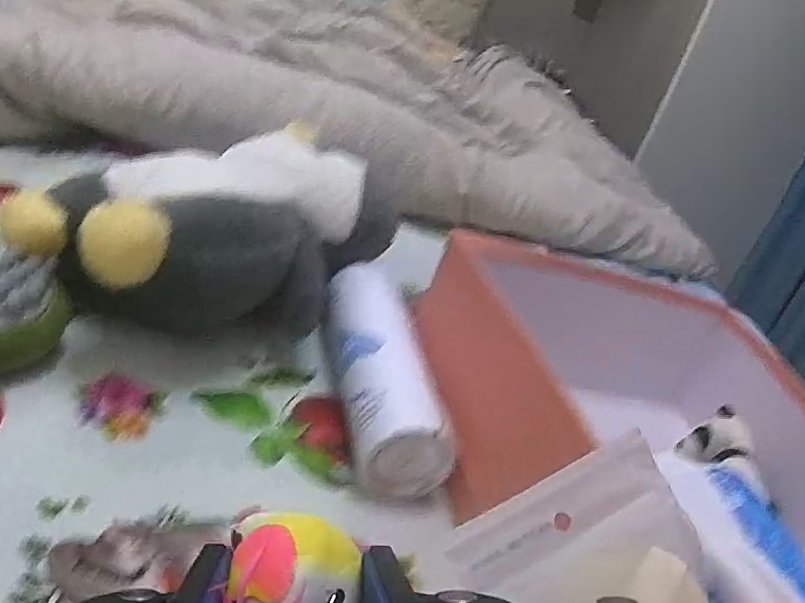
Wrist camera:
(1) Using the usual image convention with the origin at the top-left corner, which has a greater row index: the grey plush penguin seen at column 204, row 252 or the white roll seen at column 388, row 388?
Solution: the white roll
(2) If something is placed just right of the white roll seen at column 388, row 388 in the picture, is it on the side of the white roll seen at column 388, row 388 that faces the grey plush penguin seen at column 204, row 252?
Solution: no
(3) Which way would a fan aimed from the white roll seen at column 388, row 388 at the grey plush penguin seen at column 204, row 252 push the air, right or left as seen by the camera?
Solution: left
(4) If you rotated this photo by 180 degrees, would the white roll seen at column 388, row 388 be the lower of the two, compared with the small toy bird seen at column 296, row 572?
Solution: yes
(5) If a gradient fades the image to black at its bottom edge, which of the small toy bird seen at column 296, row 572 or the grey plush penguin seen at column 204, row 252 would be dimmed more?
Solution: the small toy bird
(6) For which would a laser rangefinder at the camera measure a longer light flight time: the grey plush penguin seen at column 204, row 252 or the small toy bird seen at column 296, row 572?
Solution: the grey plush penguin
